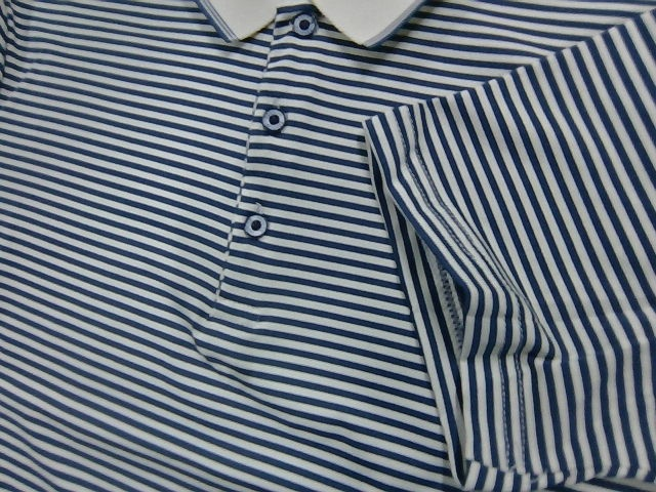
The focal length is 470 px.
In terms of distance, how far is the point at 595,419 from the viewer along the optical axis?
17.4cm

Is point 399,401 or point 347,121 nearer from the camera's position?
point 399,401

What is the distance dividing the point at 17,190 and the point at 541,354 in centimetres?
26.5

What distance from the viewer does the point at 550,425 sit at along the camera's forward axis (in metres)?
0.177

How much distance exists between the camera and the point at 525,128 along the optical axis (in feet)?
0.653

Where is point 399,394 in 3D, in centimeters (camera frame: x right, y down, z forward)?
(2.9, 6.1, 19.4)

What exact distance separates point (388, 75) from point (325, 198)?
64mm

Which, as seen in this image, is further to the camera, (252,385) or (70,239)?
(70,239)

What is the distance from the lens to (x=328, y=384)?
0.659 ft

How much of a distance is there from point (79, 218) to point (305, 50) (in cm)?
14.0

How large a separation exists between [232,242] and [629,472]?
18.0 cm

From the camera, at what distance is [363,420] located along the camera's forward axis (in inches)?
7.70

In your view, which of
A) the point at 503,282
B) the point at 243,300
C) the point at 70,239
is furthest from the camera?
the point at 70,239

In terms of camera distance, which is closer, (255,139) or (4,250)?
(255,139)

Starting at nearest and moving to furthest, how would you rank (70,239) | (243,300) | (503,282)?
(503,282) → (243,300) → (70,239)

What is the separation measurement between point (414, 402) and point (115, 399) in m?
0.137

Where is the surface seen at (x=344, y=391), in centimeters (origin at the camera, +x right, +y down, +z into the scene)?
(0.7, 6.2, 19.9)

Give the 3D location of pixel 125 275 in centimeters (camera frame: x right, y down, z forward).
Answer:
(-9.8, 1.5, 22.8)

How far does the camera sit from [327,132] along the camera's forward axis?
0.218 meters

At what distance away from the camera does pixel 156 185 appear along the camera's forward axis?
0.233 meters

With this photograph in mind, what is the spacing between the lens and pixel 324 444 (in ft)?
0.649

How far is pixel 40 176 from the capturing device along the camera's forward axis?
0.248 metres

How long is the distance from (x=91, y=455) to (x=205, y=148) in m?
0.154
